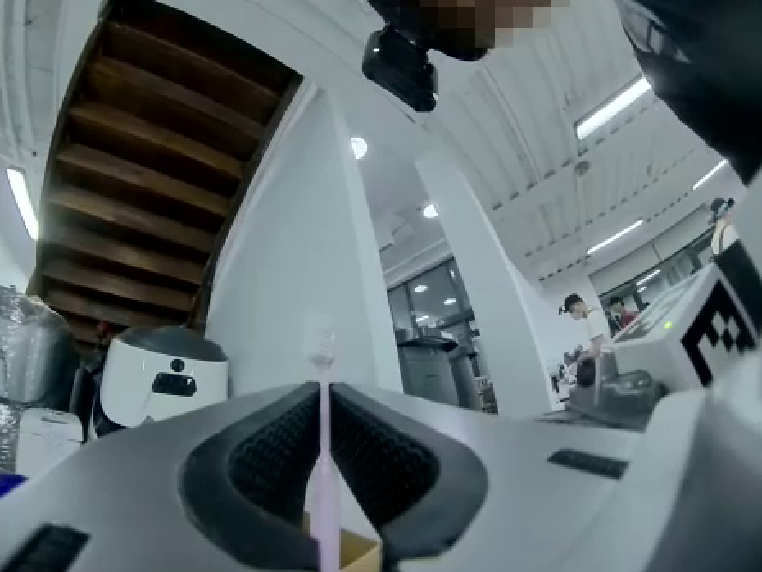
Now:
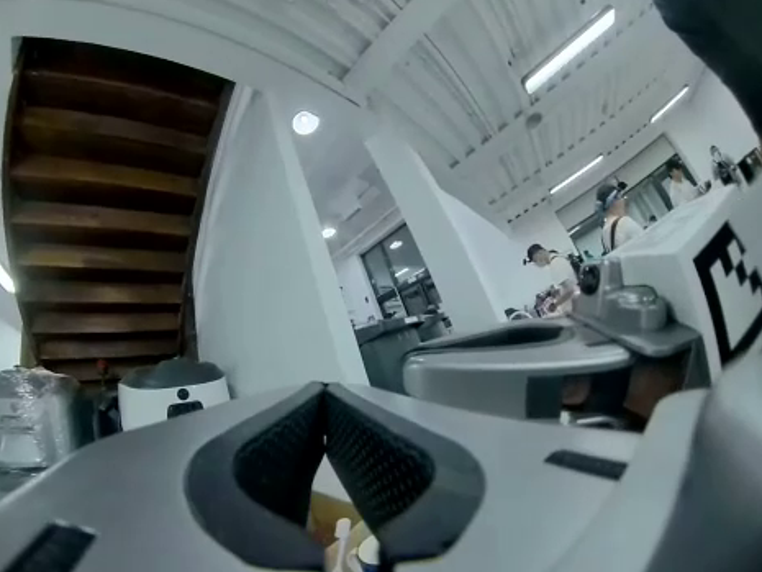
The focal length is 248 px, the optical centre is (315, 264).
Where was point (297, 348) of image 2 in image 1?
[318, 330]
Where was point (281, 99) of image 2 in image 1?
[343, 101]
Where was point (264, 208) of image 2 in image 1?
[311, 187]
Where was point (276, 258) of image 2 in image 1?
[314, 233]
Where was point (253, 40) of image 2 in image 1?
[325, 43]
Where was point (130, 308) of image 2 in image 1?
[147, 278]
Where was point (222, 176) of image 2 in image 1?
[270, 164]
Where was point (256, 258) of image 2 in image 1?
[291, 236]
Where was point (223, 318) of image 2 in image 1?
[239, 304]
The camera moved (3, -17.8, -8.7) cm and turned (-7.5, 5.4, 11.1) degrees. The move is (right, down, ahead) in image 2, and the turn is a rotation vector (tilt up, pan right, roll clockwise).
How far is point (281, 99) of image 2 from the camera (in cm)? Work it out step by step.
Match in image 1: (343, 101)
Lens distortion: too large to triangulate
Depth: about 123.1 cm
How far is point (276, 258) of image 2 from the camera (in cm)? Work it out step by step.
Match in image 1: (314, 233)
Lens distortion: small
With the camera's turn undone = (314, 233) rotated by (7.5, -5.4, -11.1) degrees = (281, 202)
Parallax in y = 202 - 258 = -56 px
Pixels from centre = 202 - 264 = -62 px
Depth = (focal length * move down - pixels from centre * move ahead) / parallax = (248 * (-17.8) - (-62) * (-8.7)) / (-56) = (-4414.4 - 539.4) / (-56) = -4953.8 / (-56) = 88.5 cm
